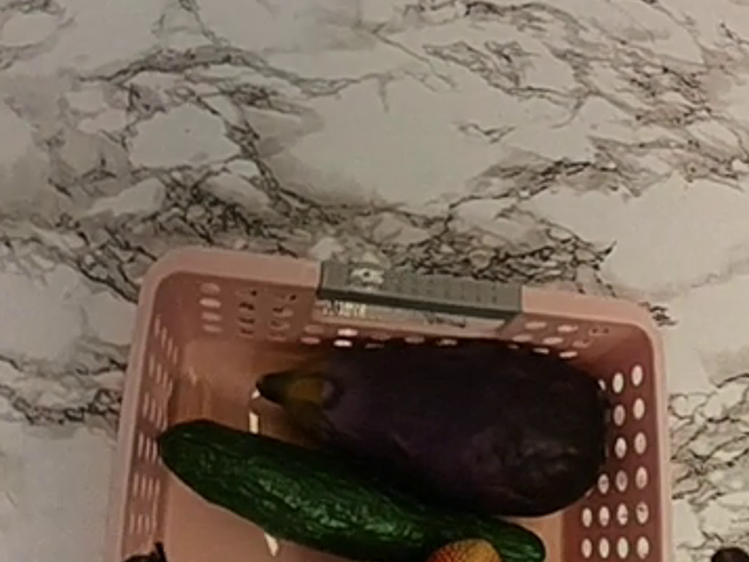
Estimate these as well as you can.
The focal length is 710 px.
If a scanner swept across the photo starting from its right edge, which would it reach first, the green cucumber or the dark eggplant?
the dark eggplant
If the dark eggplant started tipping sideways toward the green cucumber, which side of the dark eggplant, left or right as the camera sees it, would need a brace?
left
